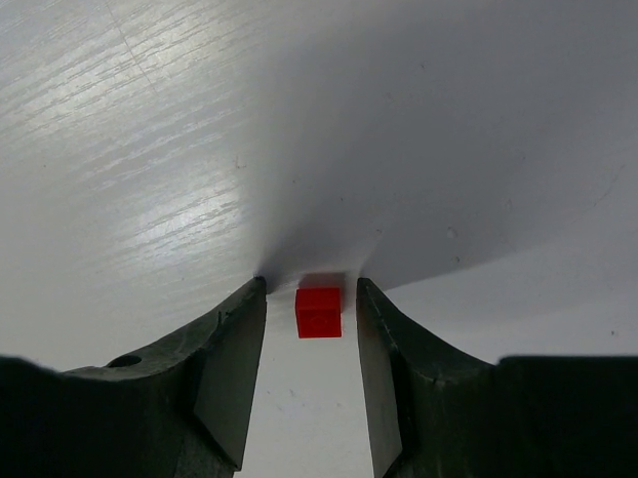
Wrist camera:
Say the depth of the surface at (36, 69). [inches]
4.3 inches.

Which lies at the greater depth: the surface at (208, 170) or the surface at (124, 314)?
The surface at (124, 314).

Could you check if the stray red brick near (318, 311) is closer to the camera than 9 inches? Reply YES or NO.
YES.

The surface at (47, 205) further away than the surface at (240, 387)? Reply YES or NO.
YES.

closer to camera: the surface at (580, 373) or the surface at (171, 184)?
The surface at (580, 373).

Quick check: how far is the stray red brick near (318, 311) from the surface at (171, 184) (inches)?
2.6 inches.

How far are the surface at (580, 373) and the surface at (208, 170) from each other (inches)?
4.4 inches.

